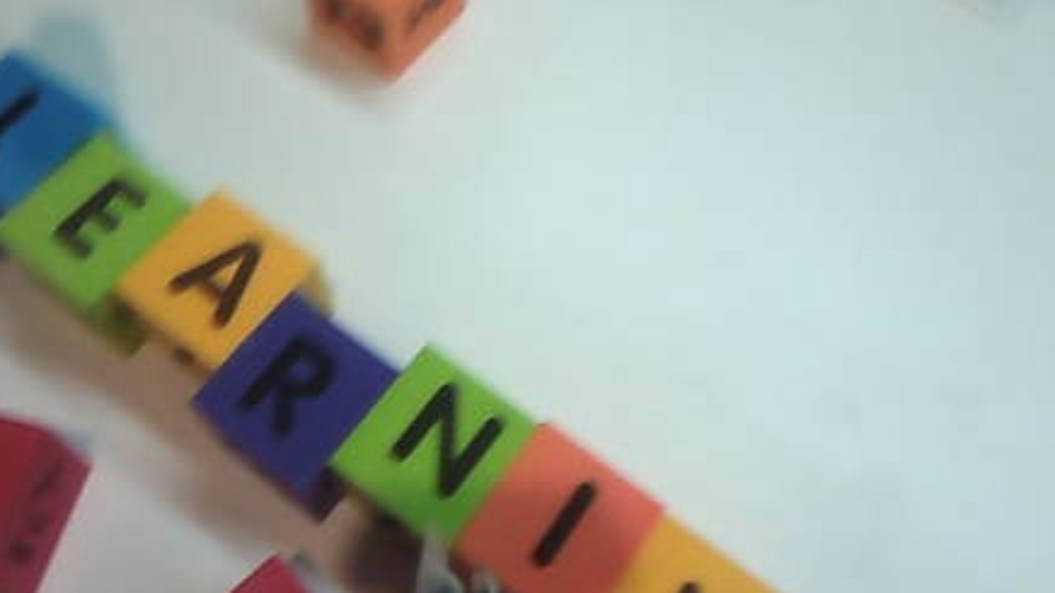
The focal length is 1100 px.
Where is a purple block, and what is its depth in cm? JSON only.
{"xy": [301, 383], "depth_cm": 37.3}
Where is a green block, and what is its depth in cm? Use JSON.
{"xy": [436, 444], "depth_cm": 36.6}
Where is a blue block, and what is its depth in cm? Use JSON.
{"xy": [15, 124], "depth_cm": 41.1}
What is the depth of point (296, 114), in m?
0.478
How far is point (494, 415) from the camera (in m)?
0.372
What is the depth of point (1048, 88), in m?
0.509
